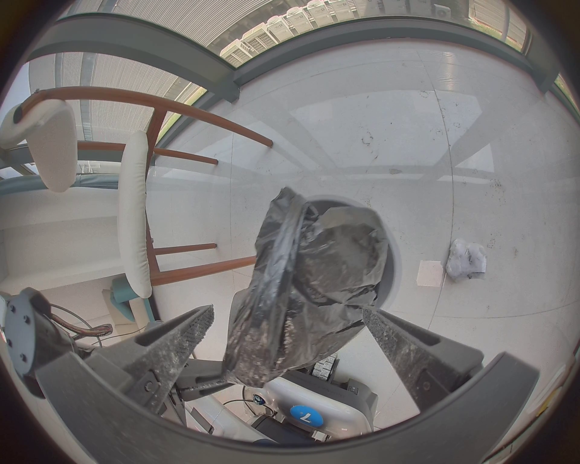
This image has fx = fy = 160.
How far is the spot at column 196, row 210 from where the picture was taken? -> Estimated at 84.2 cm.
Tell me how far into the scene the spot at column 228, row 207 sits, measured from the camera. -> 68.4 cm.
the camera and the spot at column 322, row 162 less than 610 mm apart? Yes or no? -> Yes.
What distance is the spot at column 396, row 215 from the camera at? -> The spot at column 396, row 215 sits about 36.7 cm away.
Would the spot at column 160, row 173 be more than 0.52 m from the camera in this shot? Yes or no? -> Yes.
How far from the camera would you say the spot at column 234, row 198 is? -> Maybe 65.9 cm.
